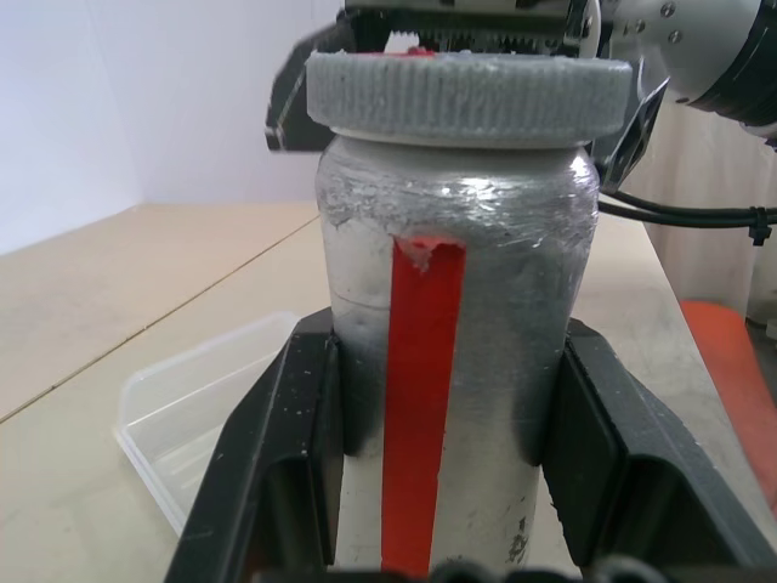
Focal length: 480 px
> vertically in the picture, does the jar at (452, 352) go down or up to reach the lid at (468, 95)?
Up
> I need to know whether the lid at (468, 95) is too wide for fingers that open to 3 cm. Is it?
No
